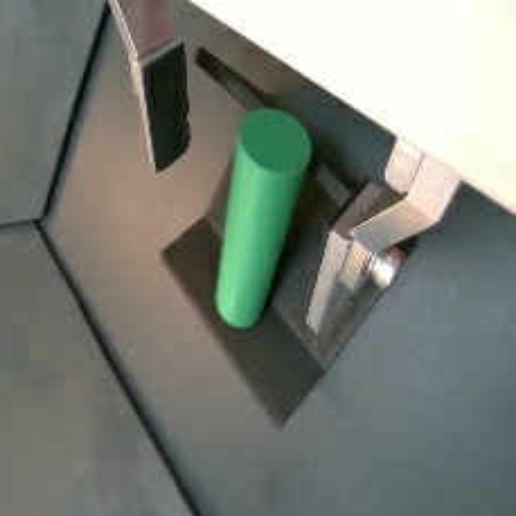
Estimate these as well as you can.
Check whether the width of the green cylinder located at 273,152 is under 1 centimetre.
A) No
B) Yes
A)
